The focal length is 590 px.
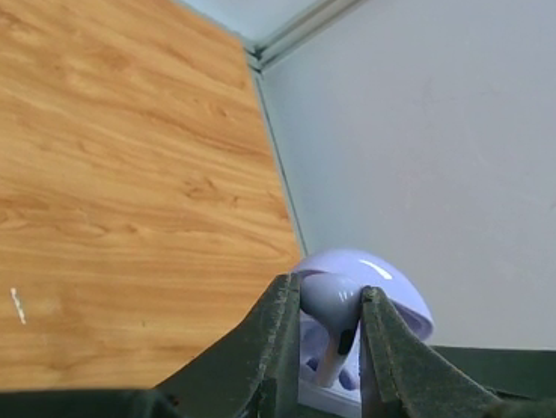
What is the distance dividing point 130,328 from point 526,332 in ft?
1.45

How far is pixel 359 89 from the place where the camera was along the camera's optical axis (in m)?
0.84

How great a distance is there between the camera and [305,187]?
875mm

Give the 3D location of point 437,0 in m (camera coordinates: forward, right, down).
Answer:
(0.789, 0.218, -0.282)

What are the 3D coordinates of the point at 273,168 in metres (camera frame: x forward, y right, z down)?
(0.787, -0.004, -0.053)

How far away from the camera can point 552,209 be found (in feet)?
2.16

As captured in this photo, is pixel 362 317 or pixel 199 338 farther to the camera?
pixel 199 338

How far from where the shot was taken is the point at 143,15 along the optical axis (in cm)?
70.1

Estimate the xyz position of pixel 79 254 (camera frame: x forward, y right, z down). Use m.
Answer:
(0.482, -0.157, 0.036)

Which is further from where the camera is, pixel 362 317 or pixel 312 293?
pixel 312 293

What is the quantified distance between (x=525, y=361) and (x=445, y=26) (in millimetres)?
671

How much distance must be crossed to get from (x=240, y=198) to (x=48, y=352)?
0.32 metres

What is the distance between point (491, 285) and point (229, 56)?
1.517ft

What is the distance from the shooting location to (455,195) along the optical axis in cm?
73.2

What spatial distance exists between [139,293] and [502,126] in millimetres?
475

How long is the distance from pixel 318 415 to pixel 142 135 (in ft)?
1.59

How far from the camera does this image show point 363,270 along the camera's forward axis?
0.511 ft

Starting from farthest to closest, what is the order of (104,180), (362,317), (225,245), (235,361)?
(225,245) > (104,180) > (362,317) > (235,361)

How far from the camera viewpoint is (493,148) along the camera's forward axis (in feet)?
2.33

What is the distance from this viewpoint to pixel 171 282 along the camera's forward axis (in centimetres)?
54.6

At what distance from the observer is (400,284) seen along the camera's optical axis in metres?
0.16

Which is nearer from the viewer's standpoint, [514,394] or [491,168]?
[514,394]

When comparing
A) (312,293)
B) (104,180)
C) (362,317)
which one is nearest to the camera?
(362,317)
